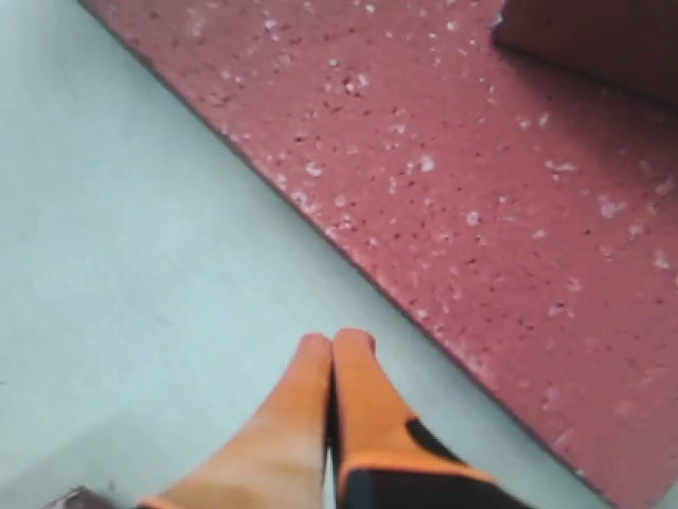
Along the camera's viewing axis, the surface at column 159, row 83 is eighteen centimetres out.
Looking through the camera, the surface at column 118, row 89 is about eighteen centimetres away.
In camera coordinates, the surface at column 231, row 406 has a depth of eighteen centimetres.
